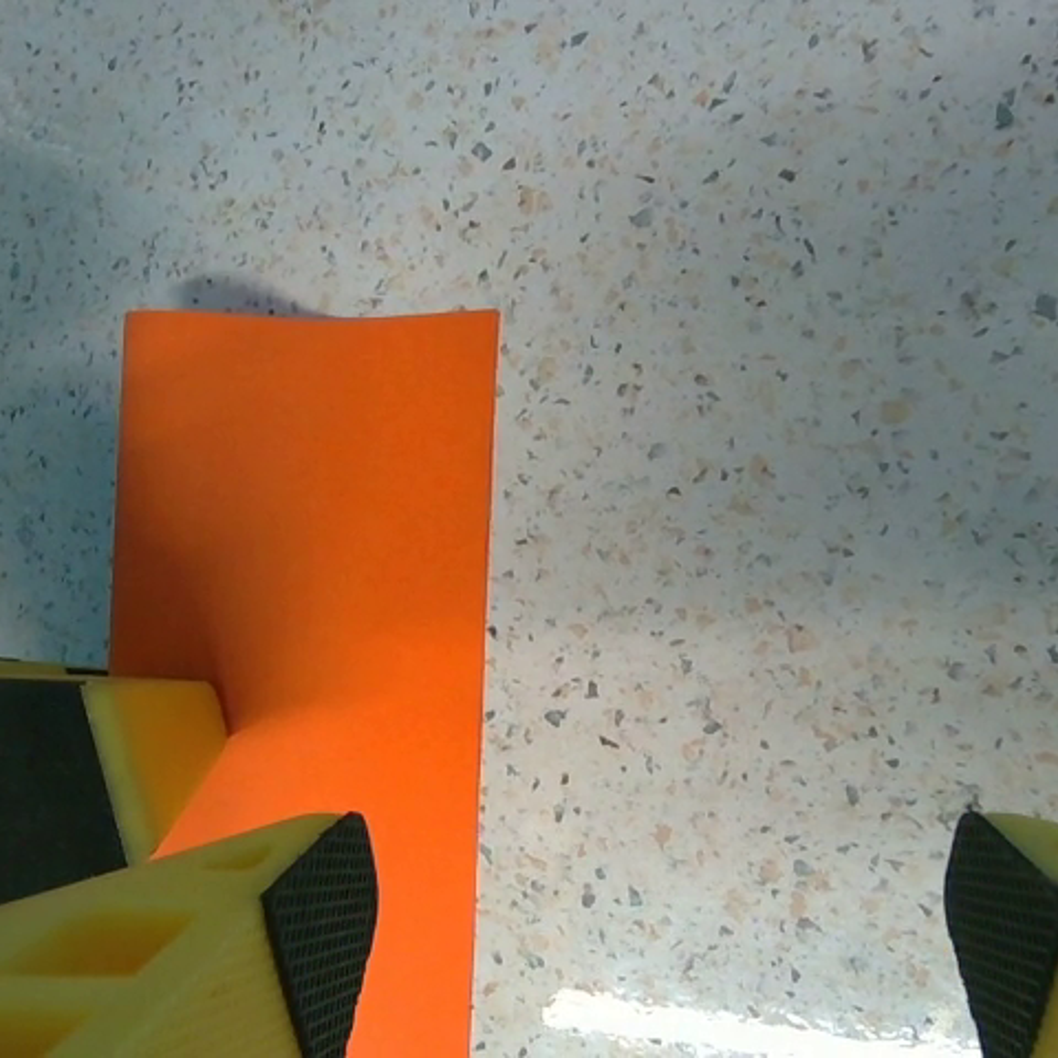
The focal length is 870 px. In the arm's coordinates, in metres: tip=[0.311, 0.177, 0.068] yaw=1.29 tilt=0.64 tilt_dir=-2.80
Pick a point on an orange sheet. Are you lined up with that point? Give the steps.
Orange sheet: pixel (307, 457)
Going straight down, the gripper lands at: (797, 754)
Error right in the picture ≈ -0.105 m
Error up in the picture ≈ 0.058 m
Picture right, in the arm's axes = (cos(yaw), sin(yaw)) = (cos(1.29), sin(1.29)) = (0.277, 0.961)
Picture up, in the arm's axes = (-sin(yaw), cos(yaw)) = (-0.961, 0.277)
Move = error right × picture right + error up × picture up = -0.105 × (0.277, 0.961) + 0.058 × (-0.961, 0.277) = (-0.085, -0.085) m
Goal = tip + move = (0.311, 0.177) + (-0.085, -0.085) = (0.226, 0.092) m
Distance to move = √((-0.085)² + (-0.085)²) = 0.120 m
Lined up (within 0.02 m)? 0.120 ≥ 0.02, so no
